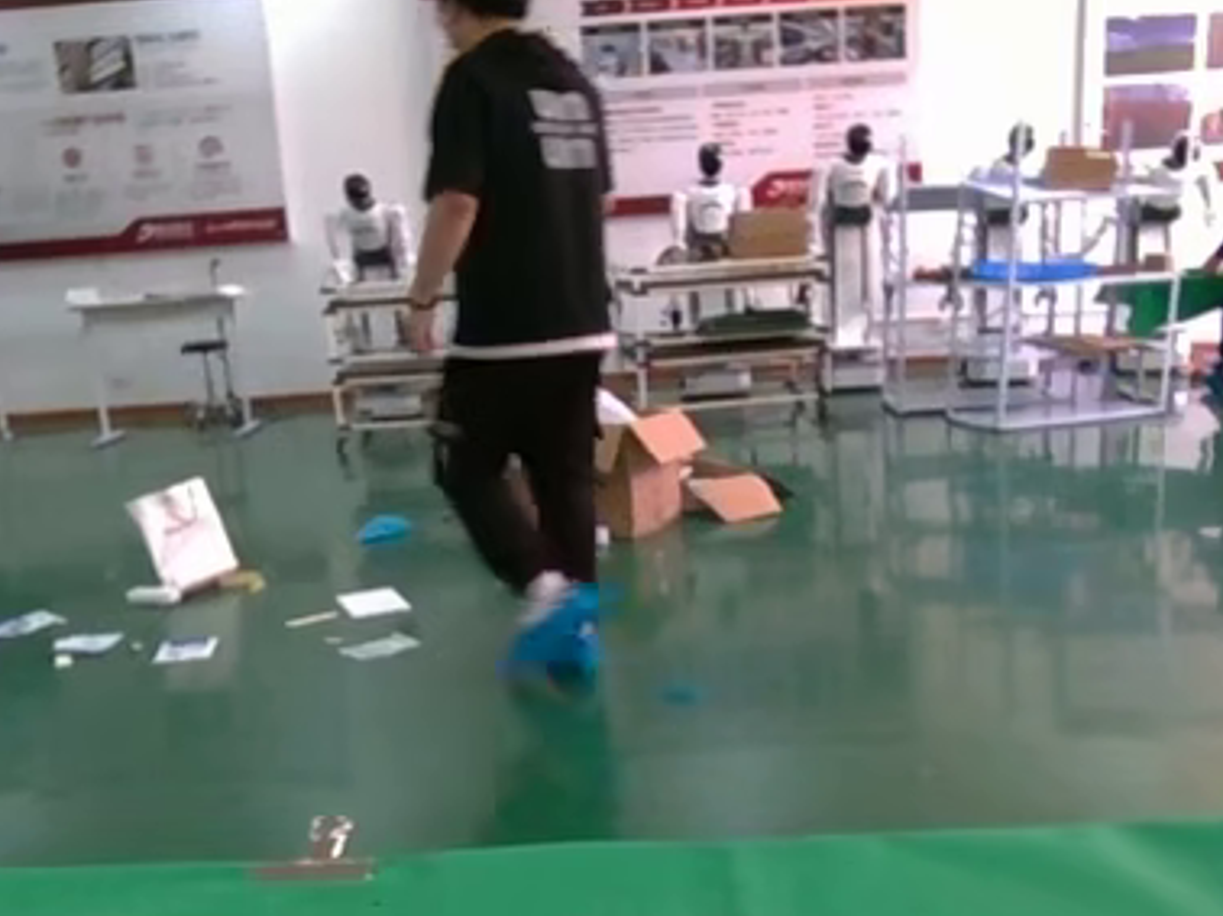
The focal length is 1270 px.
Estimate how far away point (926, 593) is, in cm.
389.2
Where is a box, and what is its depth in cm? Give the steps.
Location: (761, 234)
Opposite edges: (729, 233), (810, 233)
Span in the image = 810 − 729 = 81 px
True span ≈ 45.7 cm
Depth = focal length × true span / span in the image = 1270 × 45.7 / 81 = 716.5 cm
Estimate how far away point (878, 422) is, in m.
6.623
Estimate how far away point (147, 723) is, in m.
3.177
